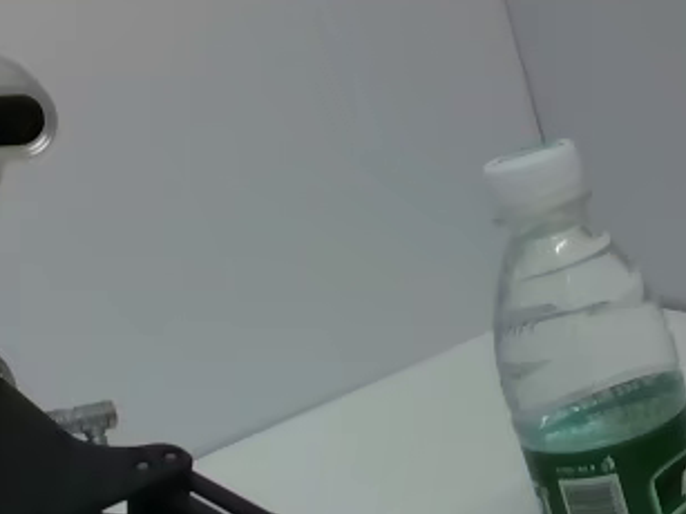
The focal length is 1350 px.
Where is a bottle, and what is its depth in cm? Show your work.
Position in the image: (611, 441)
Edges: (513, 423), (681, 379)
Apparent size = √((681 − 513)² + (423 − 379)²) = 174 px
Actual size ≈ 5.8 cm
Depth = focal length × actual size ÷ apparent size = 1350 × 5.8 ÷ 174 = 45.0 cm
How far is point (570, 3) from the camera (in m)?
0.809
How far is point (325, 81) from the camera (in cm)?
85.8
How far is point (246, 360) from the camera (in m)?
0.876
